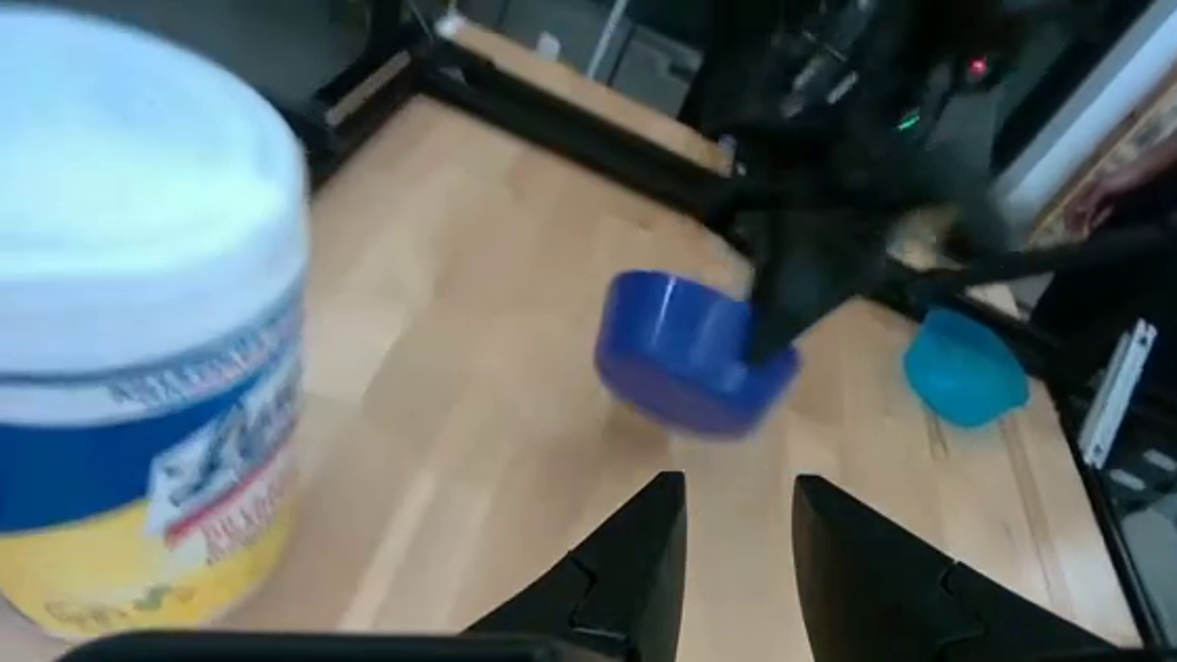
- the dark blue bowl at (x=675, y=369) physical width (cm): 10
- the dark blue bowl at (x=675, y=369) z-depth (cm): 33
